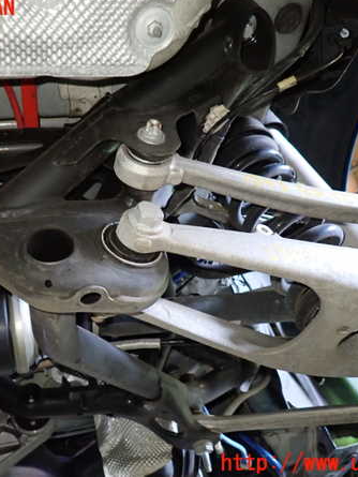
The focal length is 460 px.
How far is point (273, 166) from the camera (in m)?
0.57
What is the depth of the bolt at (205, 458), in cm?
58.0
